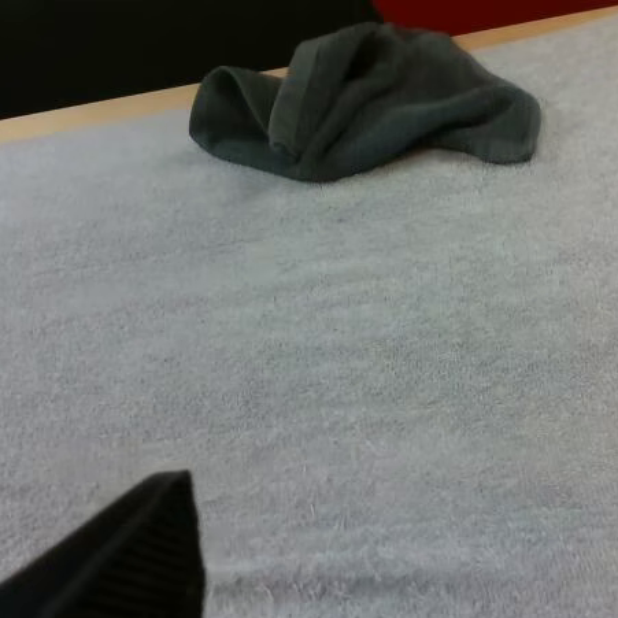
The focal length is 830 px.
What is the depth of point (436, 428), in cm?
40.9
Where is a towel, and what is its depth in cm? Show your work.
Pixel: (370, 92)
Endpoints: (191, 117), (514, 85)
Size in pixels = sqrt((514 - 191)**2 + (117 - 85)**2) = 325 px
Physical size ~ 23.6 cm
Distance from the camera = focal length * physical size / size in pixels = 830 * 23.6 / 325 = 60.3 cm
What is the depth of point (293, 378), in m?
0.458
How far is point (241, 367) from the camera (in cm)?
47.5
